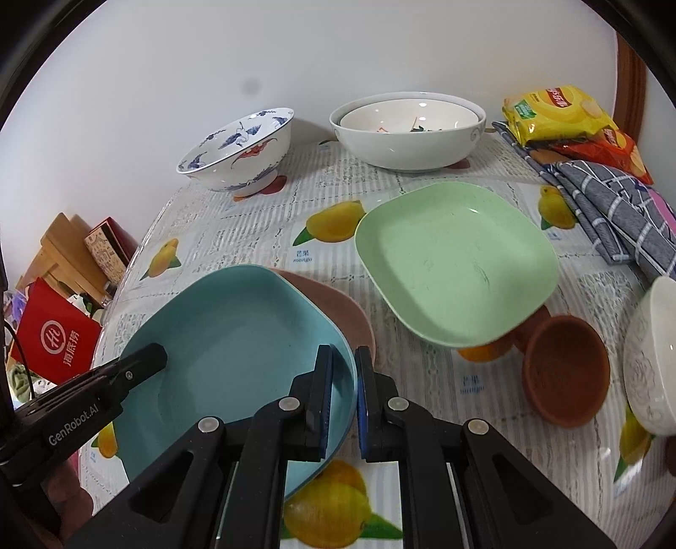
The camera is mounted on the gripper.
Question: If I'm looking through this camera, how far away is pixel (140, 273)? A rough figure will do.
Answer: 11 inches.

Question: Tell me the distance from the viewpoint to pixel (541, 150). A rough figure will do.
Answer: 10 inches.

Question: Please determine whether pixel (300, 477) is closer to the camera than pixel (375, 69).
Answer: Yes.

